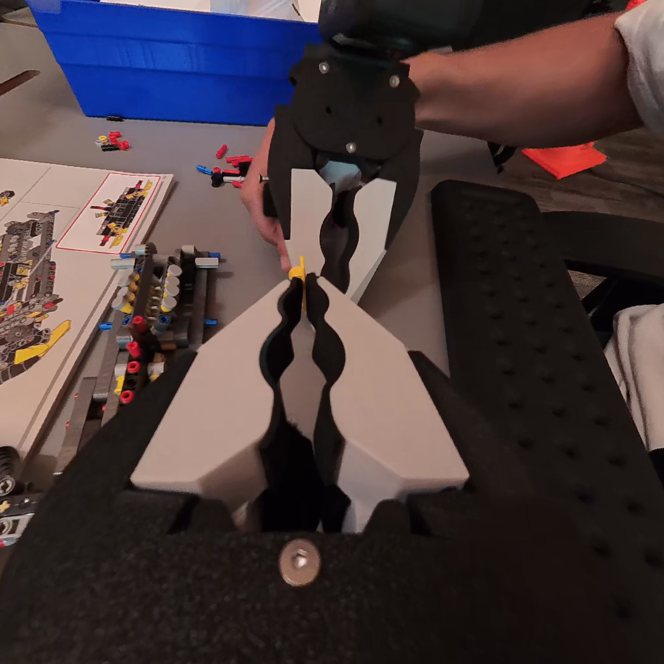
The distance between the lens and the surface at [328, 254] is 28.4 cm.
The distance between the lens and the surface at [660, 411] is 23.9 cm.
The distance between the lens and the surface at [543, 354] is 22.9 cm.
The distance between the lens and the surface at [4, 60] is 41.6 cm.
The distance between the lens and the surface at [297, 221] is 20.3 cm.
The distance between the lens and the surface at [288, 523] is 16.9 cm.
